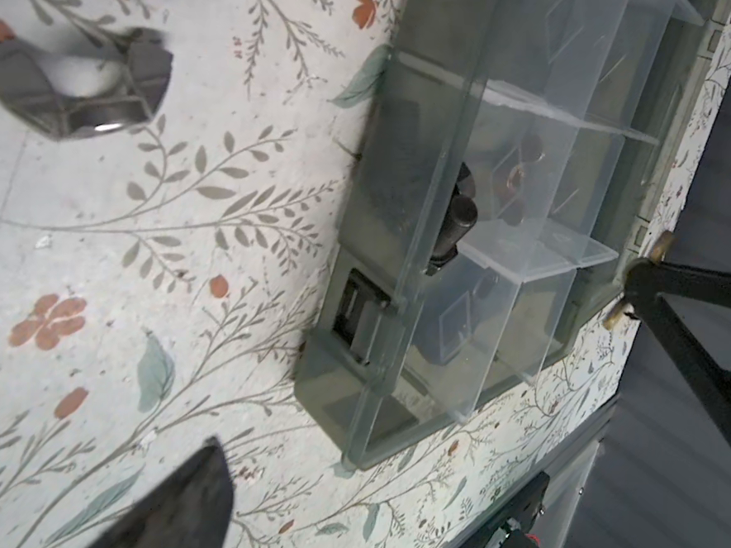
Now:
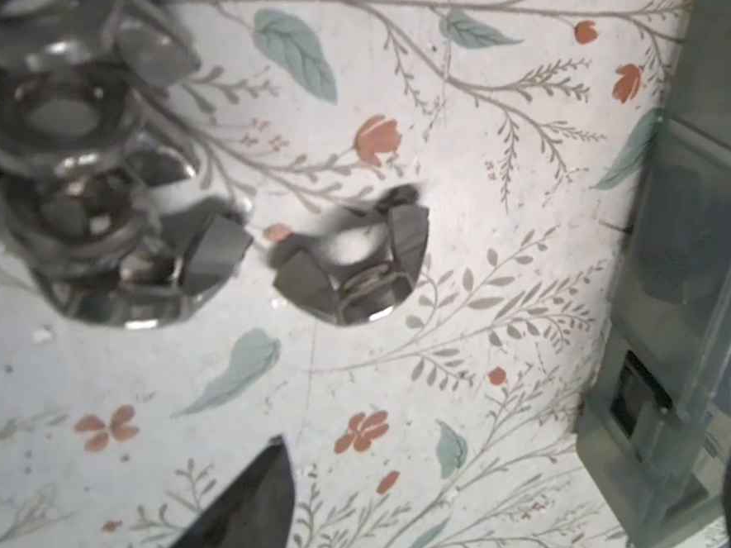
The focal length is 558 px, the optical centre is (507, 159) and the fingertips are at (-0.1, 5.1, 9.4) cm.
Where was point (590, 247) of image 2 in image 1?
[324, 163]
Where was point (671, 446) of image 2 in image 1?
[387, 336]
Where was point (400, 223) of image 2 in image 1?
[141, 58]
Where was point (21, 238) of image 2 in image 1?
out of view
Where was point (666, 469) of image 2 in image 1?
[382, 363]
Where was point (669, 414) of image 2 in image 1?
[387, 305]
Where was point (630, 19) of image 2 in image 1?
out of view
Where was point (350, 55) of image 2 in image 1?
out of view
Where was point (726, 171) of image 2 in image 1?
[437, 85]
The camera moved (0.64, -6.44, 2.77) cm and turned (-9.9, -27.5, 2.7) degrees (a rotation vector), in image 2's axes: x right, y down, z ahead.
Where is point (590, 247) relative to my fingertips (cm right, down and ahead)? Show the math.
Same point in image 1: (324, 163)
Lens distortion: small
Without the rotation = (324, 163) rotated by (9.9, 27.5, -2.7) degrees = (597, 68)
Disparity in y = 68 − 247 = -179 px
Pixels from centre = 68 − 159 = -91 px
Depth = (focal length × move down − pixels from centre × move ahead) ÷ disparity = (558 × (-6.44) − (-91) × 2.77) ÷ (-179) = (-3593.52 − (-252.07)) ÷ (-179) = -3341.45 ÷ (-179) = 18.7 cm
Right of the camera ≈ 2.8 cm
Down from the camera ≈ 2.8 cm
Offset = (right, down, depth) − fingertips = (2.8, 2.8, 18.7) − (-0.1, 5.1, 9.4) = (2.9, -2.3, 9.3) cm
Would the fingertips close on that exact spot? no
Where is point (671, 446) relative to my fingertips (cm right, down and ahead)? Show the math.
Same point in image 1: (387, 336)
Lens distortion: small
Without the rotation = (387, 336) rotated by (9.9, 27.5, -2.7) degrees = (666, 234)
Disparity in y = 234 − 446 = -212 px
Pixels from centre = 234 − 159 = 75 px
Depth = (focal length × move down − pixels from centre × move ahead) ÷ disparity = (558 × (-6.44) − 75 × 2.77) ÷ (-212) = (-3593.52 − 207.75) ÷ (-212) = -3801.27 ÷ (-212) = 17.9 cm
Right of the camera ≈ 5.3 cm
Down from the camera ≈ 8.6 cm
Offset = (right, down, depth) − fingertips = (5.3, 8.6, 17.9) − (-0.1, 5.1, 9.4) = (5.4, 3.5, 8.5) cm
Would the fingertips close on that exact spot? no
